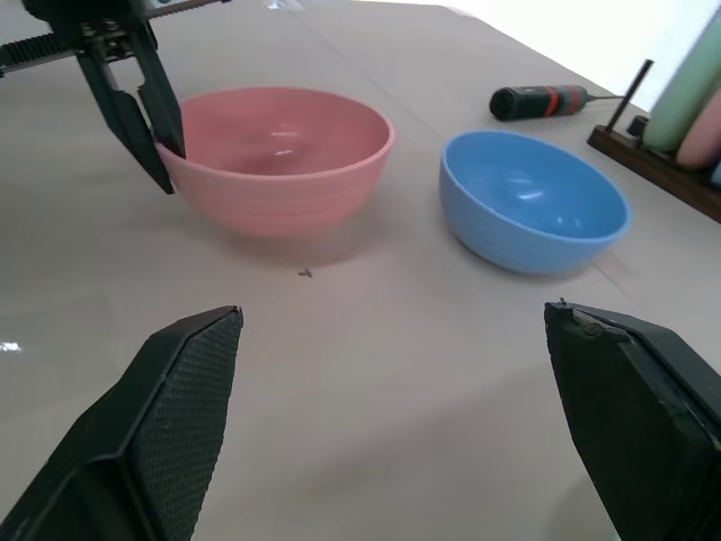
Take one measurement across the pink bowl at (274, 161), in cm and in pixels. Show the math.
Physical span ≈ 12.2 cm
Edge pixels: (163, 161), (385, 161)
Span in pixels = 385 - 163 = 222 px
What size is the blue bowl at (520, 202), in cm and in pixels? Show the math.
Physical span ≈ 11.1 cm
Edge pixels: (441, 171), (613, 240)
Span in pixels = √((613 - 441)² + (240 - 171)²) = 185 px
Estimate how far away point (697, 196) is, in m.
0.432
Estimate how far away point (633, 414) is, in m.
0.067
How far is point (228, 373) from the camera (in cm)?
9.2
